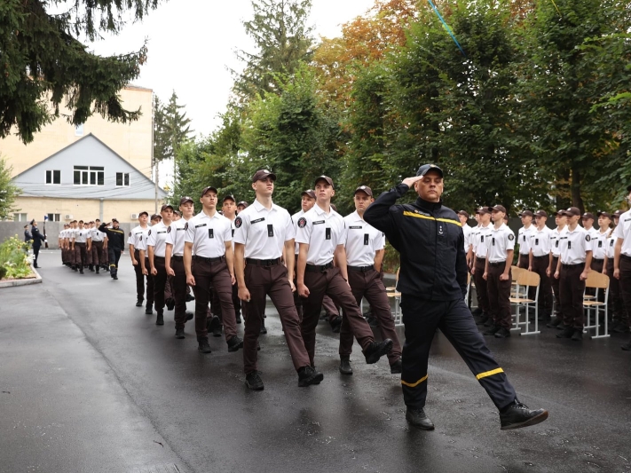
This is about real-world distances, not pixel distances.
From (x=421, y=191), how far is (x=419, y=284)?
2.60ft

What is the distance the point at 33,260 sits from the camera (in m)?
30.2

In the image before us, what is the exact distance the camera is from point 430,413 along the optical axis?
5622mm

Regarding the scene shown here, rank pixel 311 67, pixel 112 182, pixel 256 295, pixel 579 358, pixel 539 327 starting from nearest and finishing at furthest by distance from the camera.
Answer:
pixel 256 295
pixel 579 358
pixel 539 327
pixel 311 67
pixel 112 182

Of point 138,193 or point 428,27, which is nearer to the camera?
point 428,27

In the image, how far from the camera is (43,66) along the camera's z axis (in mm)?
11793

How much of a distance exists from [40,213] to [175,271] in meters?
49.5

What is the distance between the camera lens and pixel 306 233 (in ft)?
23.2

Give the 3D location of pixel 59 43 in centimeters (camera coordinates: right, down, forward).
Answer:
(-491, -369, 1173)

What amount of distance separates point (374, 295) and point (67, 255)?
2466 centimetres

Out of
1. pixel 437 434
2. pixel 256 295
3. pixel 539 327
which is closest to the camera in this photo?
pixel 437 434

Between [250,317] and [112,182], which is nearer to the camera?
[250,317]

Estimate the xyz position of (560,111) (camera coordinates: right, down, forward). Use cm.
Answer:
(610, -312, 1519)

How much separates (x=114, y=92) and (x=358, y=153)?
1009 cm

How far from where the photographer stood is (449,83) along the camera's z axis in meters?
17.2

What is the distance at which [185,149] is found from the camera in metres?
44.3

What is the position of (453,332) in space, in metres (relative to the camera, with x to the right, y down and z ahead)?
(1.14, 0.80, 5.07)

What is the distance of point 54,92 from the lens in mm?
12222

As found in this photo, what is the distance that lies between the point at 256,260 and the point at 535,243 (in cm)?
779

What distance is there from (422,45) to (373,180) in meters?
4.82

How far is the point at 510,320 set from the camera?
1010cm

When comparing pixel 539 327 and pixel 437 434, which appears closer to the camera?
pixel 437 434

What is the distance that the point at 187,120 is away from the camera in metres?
69.7
